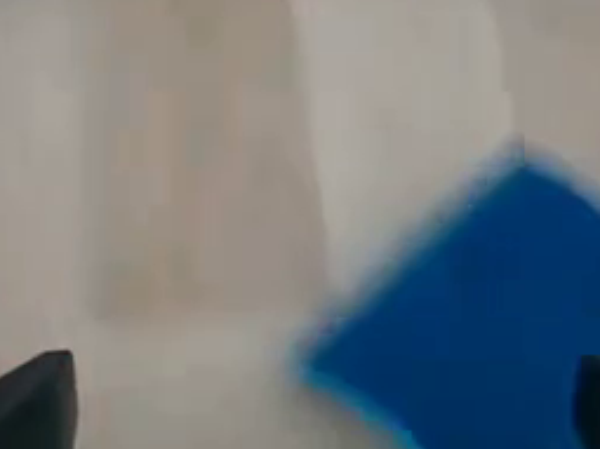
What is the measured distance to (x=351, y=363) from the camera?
0.514 feet

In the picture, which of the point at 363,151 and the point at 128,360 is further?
the point at 363,151

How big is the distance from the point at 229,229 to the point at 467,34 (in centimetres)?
7.6

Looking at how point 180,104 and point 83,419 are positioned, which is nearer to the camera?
point 83,419

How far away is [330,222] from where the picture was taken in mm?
167

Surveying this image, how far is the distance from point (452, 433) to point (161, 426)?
2.32 inches

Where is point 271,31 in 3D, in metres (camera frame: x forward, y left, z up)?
(0.179, 0.007, 0.045)

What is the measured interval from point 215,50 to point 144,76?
0.017 metres

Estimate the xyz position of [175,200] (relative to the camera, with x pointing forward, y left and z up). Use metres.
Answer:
(0.163, 0.027, 0.005)

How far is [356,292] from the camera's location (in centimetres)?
16.3

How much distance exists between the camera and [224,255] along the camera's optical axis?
6.33 inches

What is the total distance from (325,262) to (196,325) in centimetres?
3.1

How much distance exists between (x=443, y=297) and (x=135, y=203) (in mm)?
68

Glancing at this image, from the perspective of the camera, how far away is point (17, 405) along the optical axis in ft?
0.271

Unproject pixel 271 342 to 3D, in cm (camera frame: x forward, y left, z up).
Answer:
(15.7, 0.6, -2.4)

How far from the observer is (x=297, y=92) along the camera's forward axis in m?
0.175

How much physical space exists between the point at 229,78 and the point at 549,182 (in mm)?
76

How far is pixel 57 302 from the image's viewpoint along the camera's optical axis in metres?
0.152

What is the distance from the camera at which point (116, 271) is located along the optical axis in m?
0.156

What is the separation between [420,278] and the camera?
16.3 centimetres
